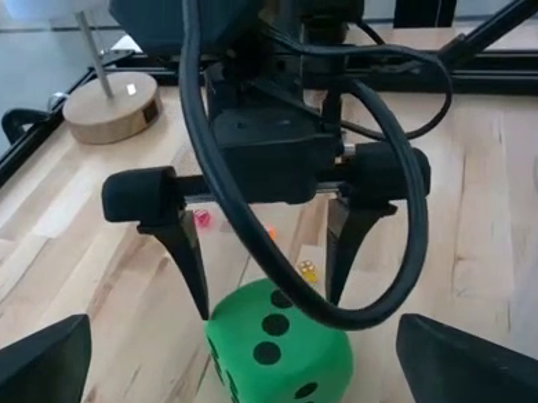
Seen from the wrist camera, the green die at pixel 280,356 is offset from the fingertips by 3.4 centimeters to the right.
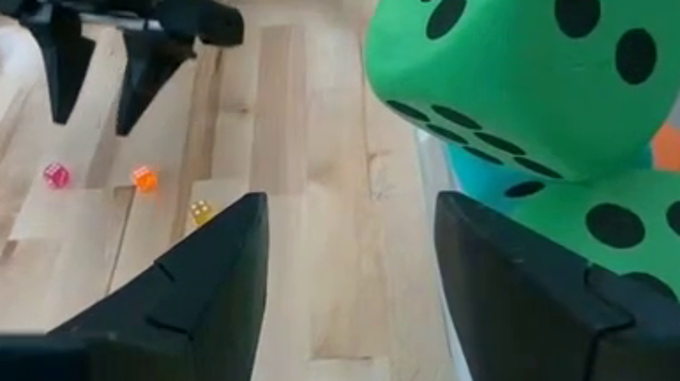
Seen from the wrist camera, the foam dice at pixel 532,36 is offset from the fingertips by 5.2 centimeters to the right.
